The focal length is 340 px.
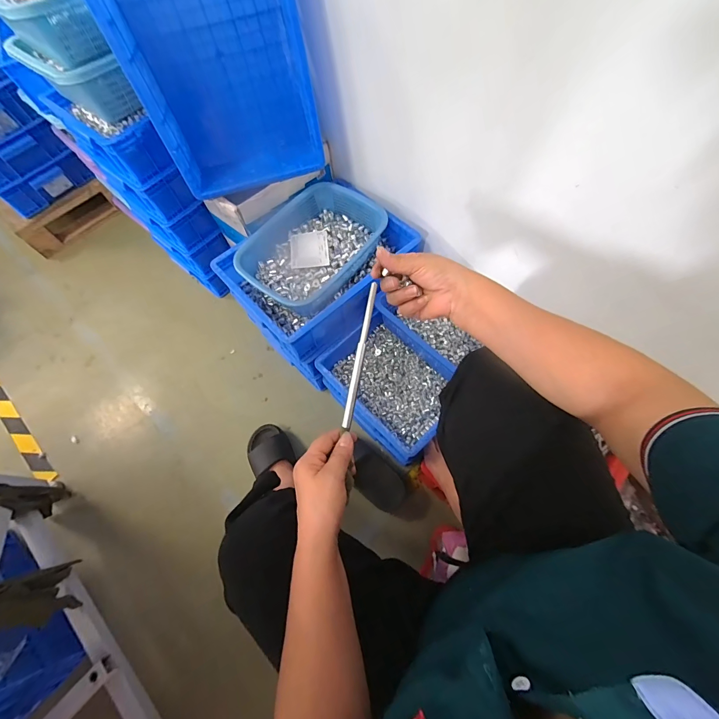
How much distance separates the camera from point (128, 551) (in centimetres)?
82.1

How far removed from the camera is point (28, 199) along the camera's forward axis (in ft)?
3.840

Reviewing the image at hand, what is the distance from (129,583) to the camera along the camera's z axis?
783 mm

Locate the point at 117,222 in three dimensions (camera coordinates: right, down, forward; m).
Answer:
(-0.954, -0.540, 1.338)

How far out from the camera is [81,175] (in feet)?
4.021

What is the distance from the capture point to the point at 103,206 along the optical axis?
4.391ft

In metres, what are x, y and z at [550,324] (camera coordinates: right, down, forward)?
(0.199, -0.037, 0.355)

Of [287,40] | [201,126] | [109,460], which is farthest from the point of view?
[109,460]

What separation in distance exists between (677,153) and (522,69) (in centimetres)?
24.6

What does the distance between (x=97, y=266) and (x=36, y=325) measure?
28.2cm

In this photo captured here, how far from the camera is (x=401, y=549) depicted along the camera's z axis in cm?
83.2

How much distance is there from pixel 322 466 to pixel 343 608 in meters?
0.140

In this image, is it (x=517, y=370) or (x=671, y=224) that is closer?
(x=517, y=370)

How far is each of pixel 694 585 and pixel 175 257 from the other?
48.02 inches

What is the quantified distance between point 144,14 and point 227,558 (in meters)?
0.894

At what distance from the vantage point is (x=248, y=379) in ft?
3.319

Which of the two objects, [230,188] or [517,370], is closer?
[517,370]

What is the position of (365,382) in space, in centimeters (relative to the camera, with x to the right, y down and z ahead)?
(1.5, 5.7, 84.2)

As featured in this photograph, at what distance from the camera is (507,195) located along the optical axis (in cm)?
63.4

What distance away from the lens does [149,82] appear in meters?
0.632

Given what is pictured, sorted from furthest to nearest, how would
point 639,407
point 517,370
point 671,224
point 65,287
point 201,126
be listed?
point 65,287 → point 201,126 → point 671,224 → point 517,370 → point 639,407

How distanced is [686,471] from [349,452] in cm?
29.5

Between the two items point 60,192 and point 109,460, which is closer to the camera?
point 109,460
